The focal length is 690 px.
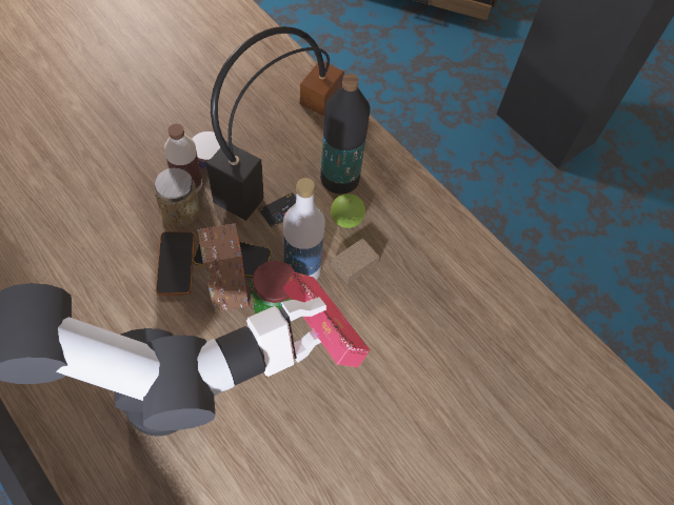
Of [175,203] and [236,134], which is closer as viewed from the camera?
[175,203]

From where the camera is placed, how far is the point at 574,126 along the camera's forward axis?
2379 millimetres

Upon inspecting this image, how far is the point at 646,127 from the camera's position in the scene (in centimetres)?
269.1

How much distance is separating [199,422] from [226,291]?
1.179ft

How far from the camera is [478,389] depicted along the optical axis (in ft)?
4.32

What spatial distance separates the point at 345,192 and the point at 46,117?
706mm

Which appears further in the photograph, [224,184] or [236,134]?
[236,134]

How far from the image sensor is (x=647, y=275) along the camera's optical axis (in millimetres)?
2365

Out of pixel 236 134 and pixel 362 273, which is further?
pixel 236 134

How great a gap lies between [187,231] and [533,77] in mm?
1504

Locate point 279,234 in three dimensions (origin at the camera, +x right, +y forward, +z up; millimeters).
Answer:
(-121, 1458, 39)

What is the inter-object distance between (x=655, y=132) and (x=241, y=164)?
196.8 centimetres

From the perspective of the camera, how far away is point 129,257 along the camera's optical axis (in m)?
1.41

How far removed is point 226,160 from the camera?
1.37m

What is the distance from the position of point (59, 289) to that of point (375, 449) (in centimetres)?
62.3

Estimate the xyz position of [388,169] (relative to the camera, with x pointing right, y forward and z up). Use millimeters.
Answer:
(115, 1557, 187)

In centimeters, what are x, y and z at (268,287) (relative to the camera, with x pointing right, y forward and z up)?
(-12.6, 125.8, -6.4)

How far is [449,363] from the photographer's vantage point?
1338mm

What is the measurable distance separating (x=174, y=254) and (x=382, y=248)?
432 millimetres

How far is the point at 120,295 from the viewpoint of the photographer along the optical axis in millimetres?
1367

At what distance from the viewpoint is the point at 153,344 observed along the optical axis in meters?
0.96
